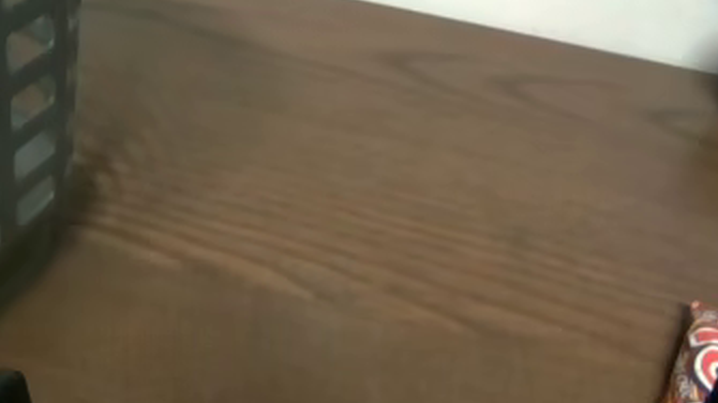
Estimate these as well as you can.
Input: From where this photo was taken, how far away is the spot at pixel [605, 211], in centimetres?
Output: 40.5 centimetres
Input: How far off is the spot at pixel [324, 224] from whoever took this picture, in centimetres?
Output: 35.9 centimetres
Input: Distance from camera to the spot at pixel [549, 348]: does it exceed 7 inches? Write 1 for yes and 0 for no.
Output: 1
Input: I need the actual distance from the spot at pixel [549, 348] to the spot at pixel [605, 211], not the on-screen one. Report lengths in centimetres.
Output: 12.2 centimetres
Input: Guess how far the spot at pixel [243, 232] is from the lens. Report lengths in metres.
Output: 0.344 metres
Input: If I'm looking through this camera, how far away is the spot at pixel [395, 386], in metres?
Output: 0.288 metres
